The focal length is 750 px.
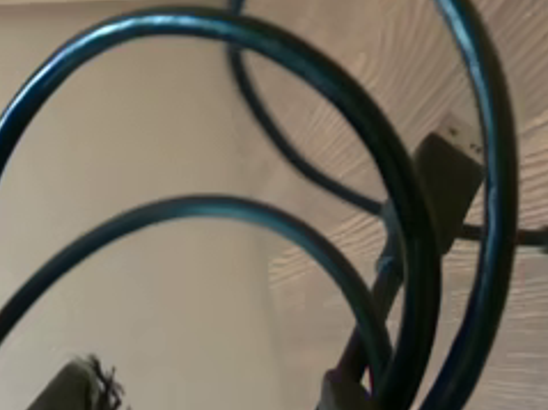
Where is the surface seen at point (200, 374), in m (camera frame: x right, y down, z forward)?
(-0.099, 0.221, 1.004)

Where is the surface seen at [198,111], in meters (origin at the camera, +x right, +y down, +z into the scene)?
(-0.111, -0.137, 1.065)

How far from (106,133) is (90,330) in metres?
0.269

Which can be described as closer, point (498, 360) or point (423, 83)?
point (498, 360)

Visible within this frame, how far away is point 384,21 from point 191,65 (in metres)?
0.557

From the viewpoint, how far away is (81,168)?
39.95 inches

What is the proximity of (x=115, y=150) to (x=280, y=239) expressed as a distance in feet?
0.895

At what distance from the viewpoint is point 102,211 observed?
1.008 metres

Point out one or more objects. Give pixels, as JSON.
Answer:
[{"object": "cables", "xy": [439, 159]}]

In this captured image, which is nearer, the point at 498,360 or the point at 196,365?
the point at 498,360

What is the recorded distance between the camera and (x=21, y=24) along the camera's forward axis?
103.9cm

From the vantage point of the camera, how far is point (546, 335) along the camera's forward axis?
0.427 metres

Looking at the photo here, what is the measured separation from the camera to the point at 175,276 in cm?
101.9

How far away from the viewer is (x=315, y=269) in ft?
2.692

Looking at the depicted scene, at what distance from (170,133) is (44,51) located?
218 millimetres

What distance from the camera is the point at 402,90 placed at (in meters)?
0.552

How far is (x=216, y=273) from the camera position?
1033 mm
